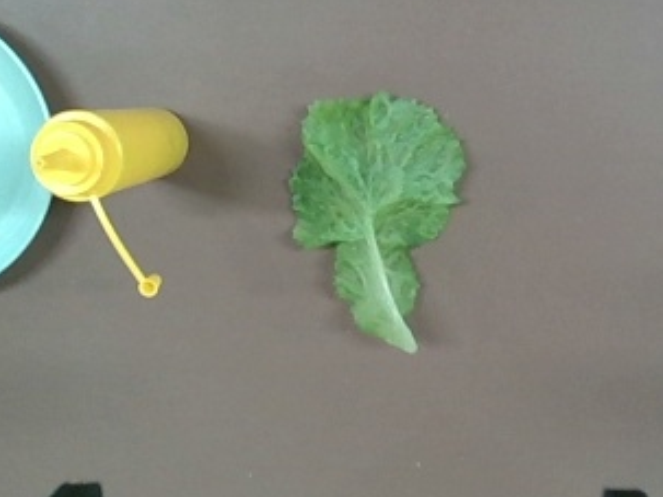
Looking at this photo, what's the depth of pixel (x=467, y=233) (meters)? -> Approximately 0.579 m.
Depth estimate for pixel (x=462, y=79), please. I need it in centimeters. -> Looks like 55.9 cm.
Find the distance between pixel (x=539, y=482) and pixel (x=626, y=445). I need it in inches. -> Around 2.7 in.
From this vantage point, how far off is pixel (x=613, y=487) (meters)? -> 0.603 m or so.
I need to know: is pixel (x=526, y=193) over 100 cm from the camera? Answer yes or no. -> no
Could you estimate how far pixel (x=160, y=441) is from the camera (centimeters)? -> I'd estimate 63.1 cm.
